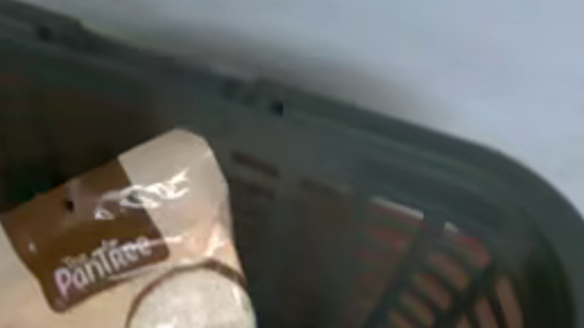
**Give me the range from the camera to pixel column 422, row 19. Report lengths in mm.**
469mm

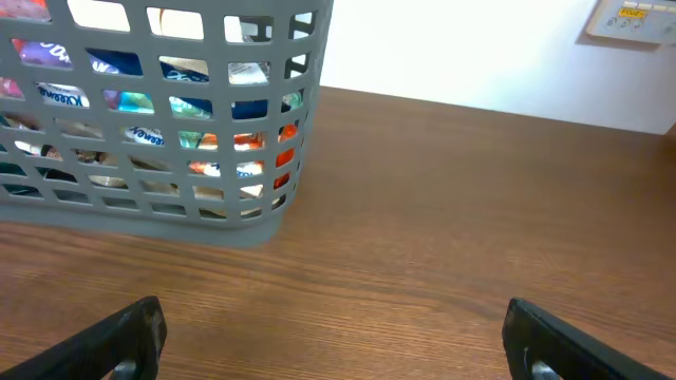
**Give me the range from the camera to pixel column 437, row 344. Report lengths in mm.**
255mm

